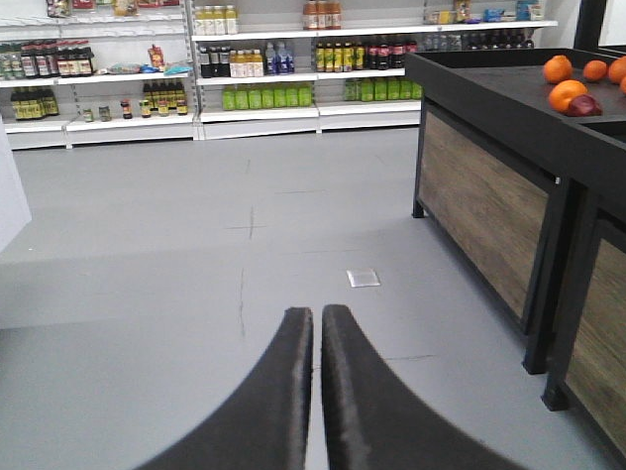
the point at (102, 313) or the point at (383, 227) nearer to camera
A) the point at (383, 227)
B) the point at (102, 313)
B
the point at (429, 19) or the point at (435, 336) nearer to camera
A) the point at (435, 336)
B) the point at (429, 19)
A
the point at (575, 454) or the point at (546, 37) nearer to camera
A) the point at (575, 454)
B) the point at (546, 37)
A
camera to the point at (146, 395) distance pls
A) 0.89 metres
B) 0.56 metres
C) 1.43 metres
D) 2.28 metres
C
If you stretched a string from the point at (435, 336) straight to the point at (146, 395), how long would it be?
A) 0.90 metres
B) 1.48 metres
A
